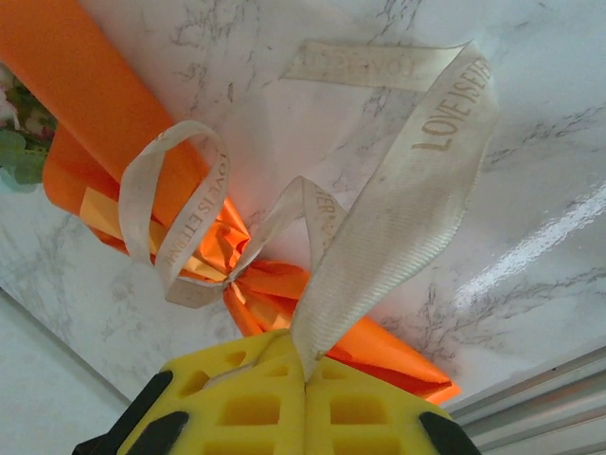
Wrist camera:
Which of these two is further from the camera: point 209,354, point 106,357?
point 106,357
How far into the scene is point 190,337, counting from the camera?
roughly 19.5 in
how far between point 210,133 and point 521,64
roughly 8.6 in
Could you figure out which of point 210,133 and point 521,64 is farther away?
point 210,133
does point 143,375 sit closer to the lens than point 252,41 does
no
